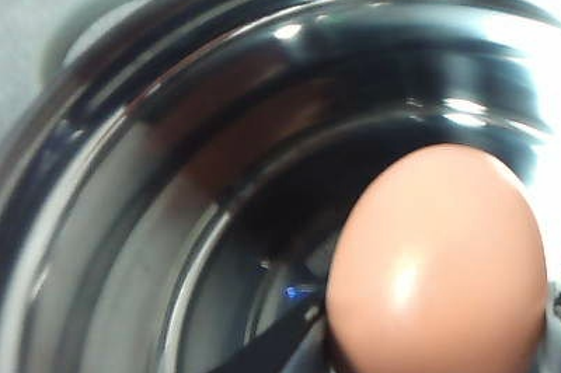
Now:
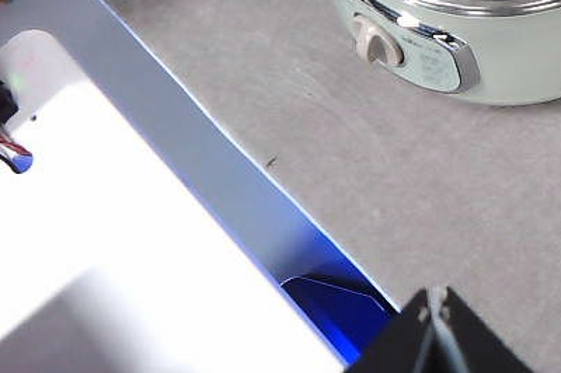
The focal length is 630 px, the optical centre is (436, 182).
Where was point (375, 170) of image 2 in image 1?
out of view
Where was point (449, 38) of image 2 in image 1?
out of view
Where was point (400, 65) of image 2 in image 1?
out of view
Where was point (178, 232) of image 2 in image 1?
out of view
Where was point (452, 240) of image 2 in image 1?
out of view
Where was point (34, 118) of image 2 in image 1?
out of view
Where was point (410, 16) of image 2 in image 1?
out of view
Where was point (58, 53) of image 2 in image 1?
out of view
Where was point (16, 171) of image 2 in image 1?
out of view
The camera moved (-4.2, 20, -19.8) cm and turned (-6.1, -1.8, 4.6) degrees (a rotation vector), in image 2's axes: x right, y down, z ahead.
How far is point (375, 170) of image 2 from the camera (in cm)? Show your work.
In image 1: out of view, so can't triangulate
Depth ≈ 45.7 cm
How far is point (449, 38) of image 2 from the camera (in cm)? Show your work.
In image 1: out of view, so can't triangulate
Depth ≈ 35.1 cm
